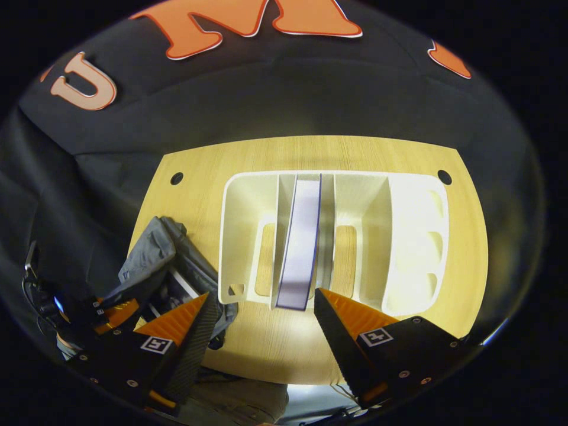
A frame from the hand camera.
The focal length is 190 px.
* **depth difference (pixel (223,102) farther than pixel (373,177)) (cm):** 11
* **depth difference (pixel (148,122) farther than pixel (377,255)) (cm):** 12
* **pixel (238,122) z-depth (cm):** 45
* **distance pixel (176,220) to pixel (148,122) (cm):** 36
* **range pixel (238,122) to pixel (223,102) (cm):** 9
